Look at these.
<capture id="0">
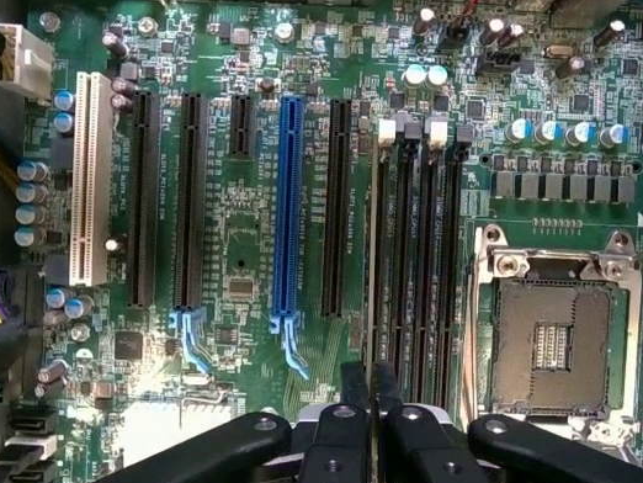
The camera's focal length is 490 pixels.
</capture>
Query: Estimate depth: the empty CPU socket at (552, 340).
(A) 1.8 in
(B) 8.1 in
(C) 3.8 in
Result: B
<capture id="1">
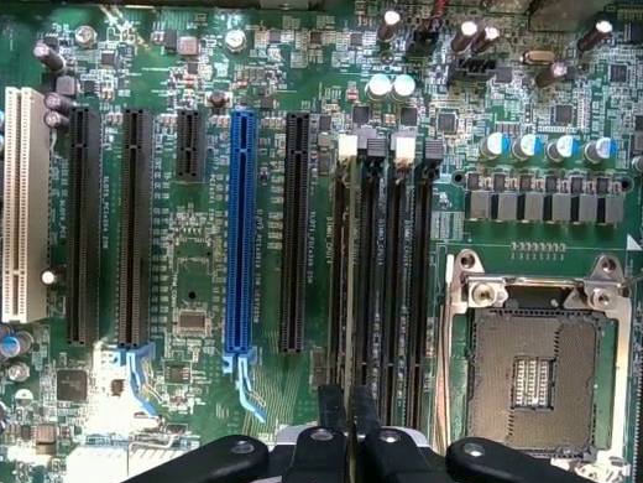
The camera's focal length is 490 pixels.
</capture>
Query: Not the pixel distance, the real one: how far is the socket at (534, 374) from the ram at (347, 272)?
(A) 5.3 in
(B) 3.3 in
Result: B
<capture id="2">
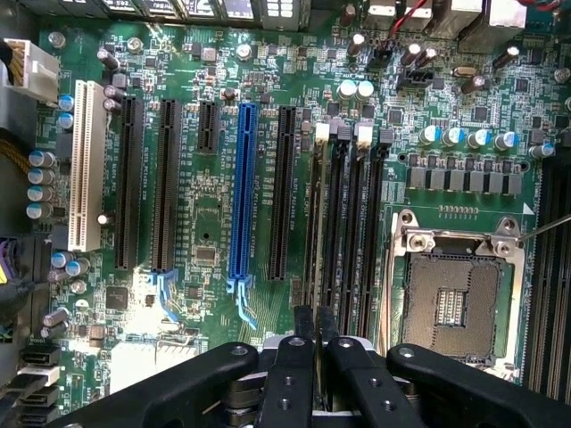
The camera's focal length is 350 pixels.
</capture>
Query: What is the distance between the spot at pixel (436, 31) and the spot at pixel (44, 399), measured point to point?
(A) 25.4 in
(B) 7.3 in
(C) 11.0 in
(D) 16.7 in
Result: C
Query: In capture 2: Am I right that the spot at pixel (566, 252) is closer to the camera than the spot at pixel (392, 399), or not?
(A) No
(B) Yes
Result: A
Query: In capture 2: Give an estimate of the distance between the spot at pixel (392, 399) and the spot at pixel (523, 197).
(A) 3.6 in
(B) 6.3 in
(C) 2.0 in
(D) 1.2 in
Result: B
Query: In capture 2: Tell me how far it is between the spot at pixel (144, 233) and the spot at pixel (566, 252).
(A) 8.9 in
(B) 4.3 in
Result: A
